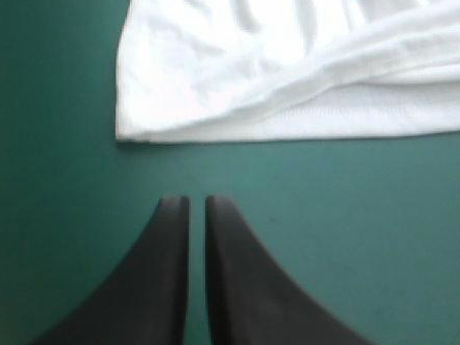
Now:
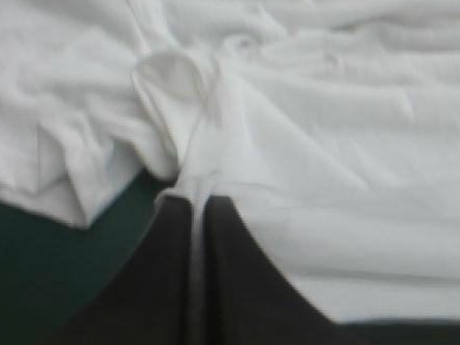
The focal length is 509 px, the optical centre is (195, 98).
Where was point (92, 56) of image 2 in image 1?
out of view
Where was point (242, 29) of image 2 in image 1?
out of view
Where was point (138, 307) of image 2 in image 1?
on the gripper
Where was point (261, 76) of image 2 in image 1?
out of view
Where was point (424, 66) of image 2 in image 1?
out of view
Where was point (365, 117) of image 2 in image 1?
out of view
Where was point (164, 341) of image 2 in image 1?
on the gripper
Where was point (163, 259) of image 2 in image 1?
on the gripper
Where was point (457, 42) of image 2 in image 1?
out of view
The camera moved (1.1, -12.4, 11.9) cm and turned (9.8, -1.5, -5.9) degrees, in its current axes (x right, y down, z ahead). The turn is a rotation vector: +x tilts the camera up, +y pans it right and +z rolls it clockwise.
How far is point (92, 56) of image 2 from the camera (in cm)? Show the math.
Match in image 1: out of view, so can't triangulate
Estimated depth ≈ 27.9 cm
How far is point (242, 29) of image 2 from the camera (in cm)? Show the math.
Match in image 1: out of view, so can't triangulate
Estimated depth ≈ 28.5 cm
